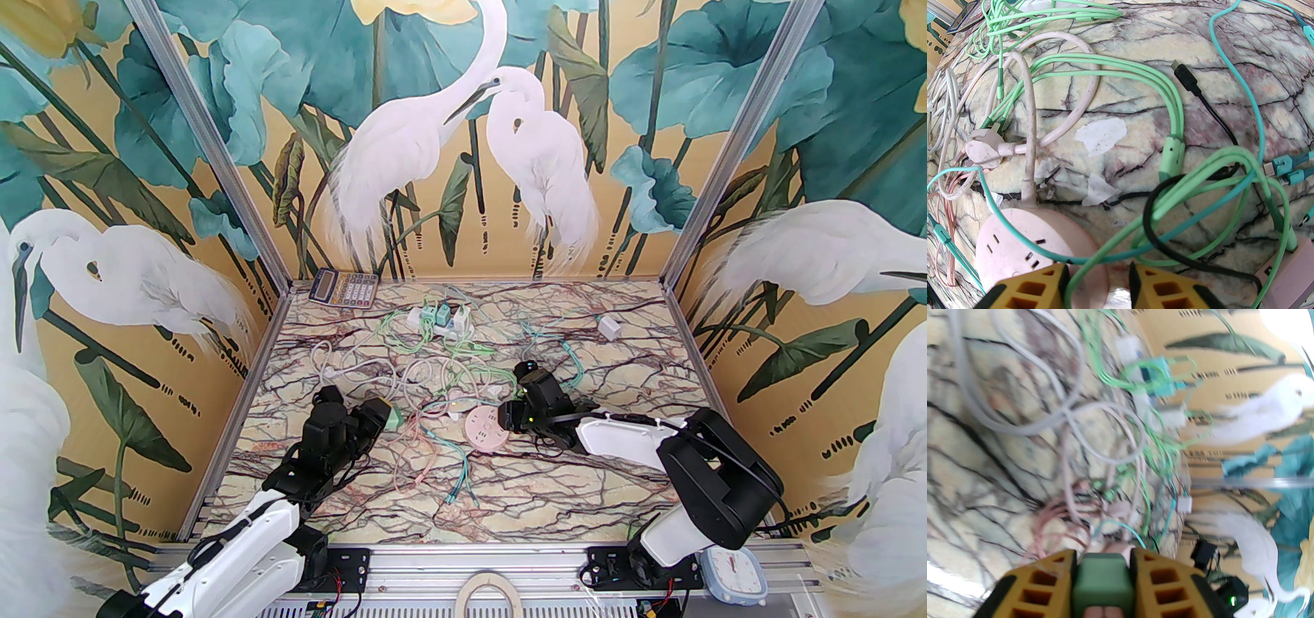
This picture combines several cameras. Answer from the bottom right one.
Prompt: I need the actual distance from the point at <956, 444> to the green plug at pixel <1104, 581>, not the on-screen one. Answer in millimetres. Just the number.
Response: 131

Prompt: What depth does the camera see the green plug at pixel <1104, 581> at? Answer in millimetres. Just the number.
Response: 67

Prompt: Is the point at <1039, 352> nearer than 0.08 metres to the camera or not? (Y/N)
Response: N

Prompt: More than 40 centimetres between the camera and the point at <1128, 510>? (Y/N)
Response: N

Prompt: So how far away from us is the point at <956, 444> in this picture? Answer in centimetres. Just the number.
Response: 11.7

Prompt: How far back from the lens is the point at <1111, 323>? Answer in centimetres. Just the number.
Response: 29.4

